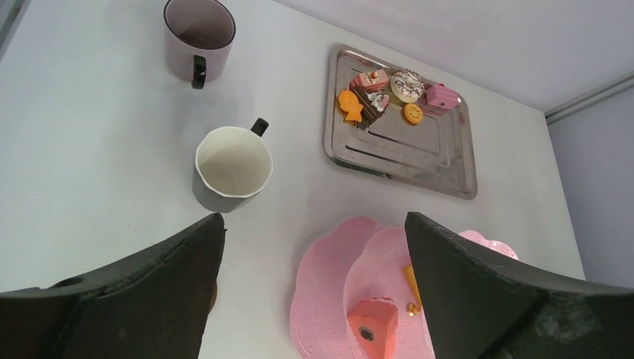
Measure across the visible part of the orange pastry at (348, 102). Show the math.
Actual size: about 6.2 cm
Opposite edges: (343, 91), (358, 122)
Size in pixels = sqrt((358 - 343)^2 + (122 - 91)^2) = 34 px
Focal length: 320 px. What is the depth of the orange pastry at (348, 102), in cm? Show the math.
Depth = focal length * actual size / size in pixels = 320 * 6.2 / 34 = 58.4 cm
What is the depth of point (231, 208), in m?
0.38
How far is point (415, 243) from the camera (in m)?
0.14
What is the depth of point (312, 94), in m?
0.57
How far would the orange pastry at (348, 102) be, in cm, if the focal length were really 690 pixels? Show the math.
Depth = focal length * actual size / size in pixels = 690 * 6.2 / 34 = 125.8 cm
